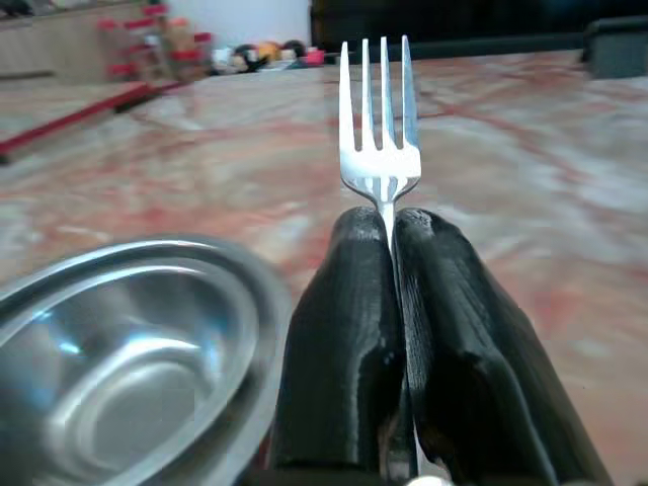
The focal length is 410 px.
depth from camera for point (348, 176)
12.3 centimeters

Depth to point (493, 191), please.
31.2 centimeters

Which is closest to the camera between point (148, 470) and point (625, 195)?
Point (148, 470)

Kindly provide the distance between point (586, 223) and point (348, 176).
21.5 centimeters

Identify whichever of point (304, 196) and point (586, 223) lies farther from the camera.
Point (304, 196)

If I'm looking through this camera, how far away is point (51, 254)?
31.7 centimeters

